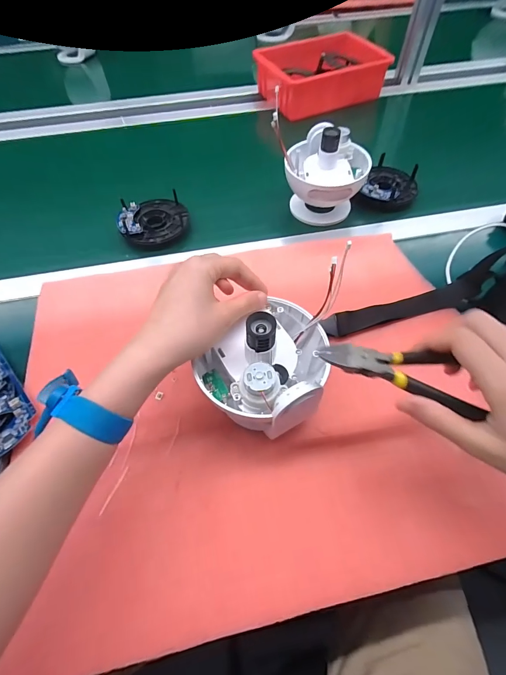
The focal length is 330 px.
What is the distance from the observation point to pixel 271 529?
28.3 centimetres

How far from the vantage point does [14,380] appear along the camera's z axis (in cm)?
35.5

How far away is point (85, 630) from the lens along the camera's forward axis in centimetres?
24.9

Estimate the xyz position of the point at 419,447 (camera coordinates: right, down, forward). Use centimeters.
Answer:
(15.5, 10.3, 30.8)

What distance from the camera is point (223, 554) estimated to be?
27.3 centimetres

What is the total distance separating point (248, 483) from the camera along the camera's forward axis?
0.976 ft

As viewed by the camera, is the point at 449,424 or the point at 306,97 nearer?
the point at 449,424

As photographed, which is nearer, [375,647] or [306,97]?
[375,647]

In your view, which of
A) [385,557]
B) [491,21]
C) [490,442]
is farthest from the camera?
[491,21]

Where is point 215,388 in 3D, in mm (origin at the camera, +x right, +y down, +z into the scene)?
(-32, 44, 286)

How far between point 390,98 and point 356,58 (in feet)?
0.475

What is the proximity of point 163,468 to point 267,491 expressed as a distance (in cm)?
9.6

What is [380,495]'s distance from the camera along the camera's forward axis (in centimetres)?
29.0

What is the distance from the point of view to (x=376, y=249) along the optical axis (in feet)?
1.478

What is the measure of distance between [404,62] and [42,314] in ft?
2.917

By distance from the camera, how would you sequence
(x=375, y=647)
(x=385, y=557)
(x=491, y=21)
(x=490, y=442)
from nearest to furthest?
(x=490, y=442) → (x=385, y=557) → (x=375, y=647) → (x=491, y=21)

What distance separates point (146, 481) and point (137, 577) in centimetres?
7.1

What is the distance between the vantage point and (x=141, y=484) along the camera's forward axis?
0.970 ft

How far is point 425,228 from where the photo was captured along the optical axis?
1.807 feet

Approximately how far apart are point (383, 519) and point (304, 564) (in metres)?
0.077

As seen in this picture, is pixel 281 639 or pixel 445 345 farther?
pixel 281 639

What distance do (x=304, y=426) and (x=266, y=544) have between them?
0.342 feet

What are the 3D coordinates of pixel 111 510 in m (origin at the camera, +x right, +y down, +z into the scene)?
(-0.122, 0.150, 0.285)
